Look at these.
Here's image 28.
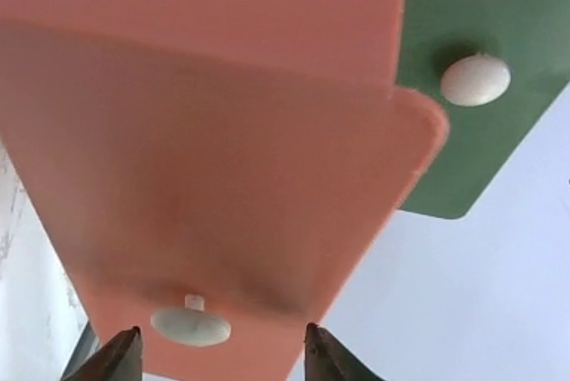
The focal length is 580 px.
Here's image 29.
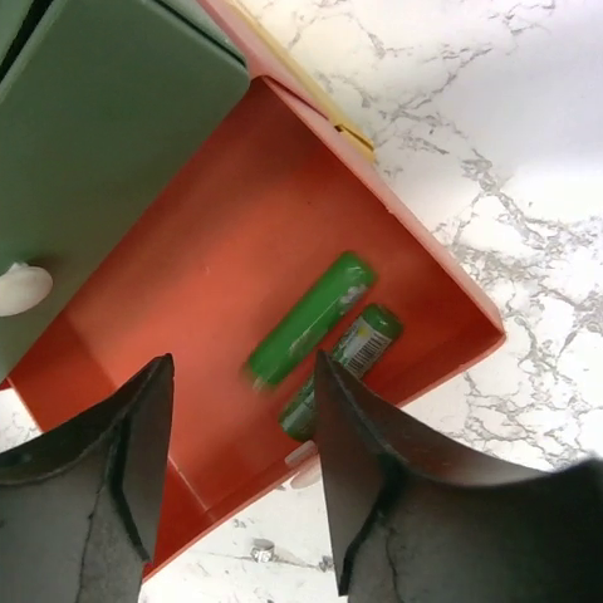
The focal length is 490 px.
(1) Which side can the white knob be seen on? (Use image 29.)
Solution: left
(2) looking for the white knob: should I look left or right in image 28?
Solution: right
